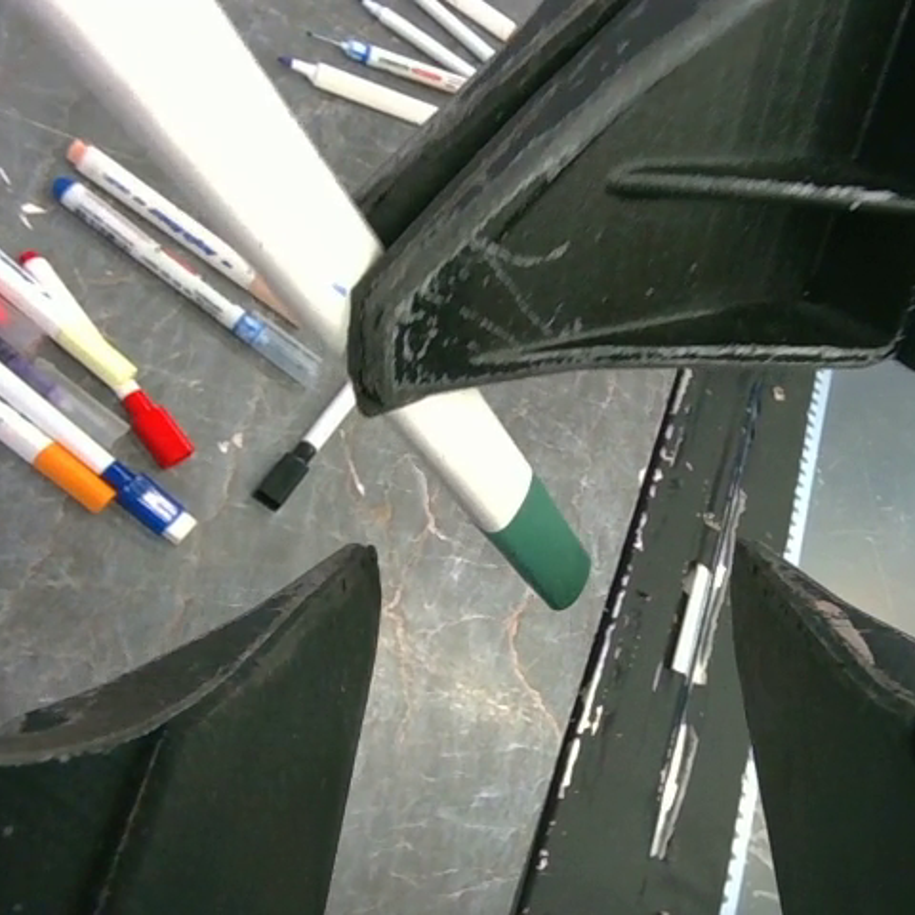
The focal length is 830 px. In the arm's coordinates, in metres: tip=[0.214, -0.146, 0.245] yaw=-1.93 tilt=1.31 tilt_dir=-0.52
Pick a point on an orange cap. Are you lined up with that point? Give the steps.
Orange cap: at (58, 466)
Spot straight below the gripper: (550, 562)
Gap right in the picture ≈ -0.085 m
Gap up in the picture ≈ 0.079 m
Picture right, in the arm's axes = (cos(yaw), sin(yaw)) = (cos(-1.93), sin(-1.93)) = (-0.352, -0.936)
Picture up, in the arm's axes = (-sin(yaw), cos(yaw)) = (0.936, -0.352)
Move = gap right * picture right + gap up * picture up = -0.085 * (-0.352, -0.936) + 0.079 * (0.936, -0.352) = (0.104, 0.052) m
Goal = tip + move = (0.214, -0.146) + (0.104, 0.052) = (0.318, -0.094) m
Distance to move = sqrt(0.104^2 + 0.052^2) = 0.116 m
Lined up (within 0.02 m)? 0.116 >= 0.02, so no
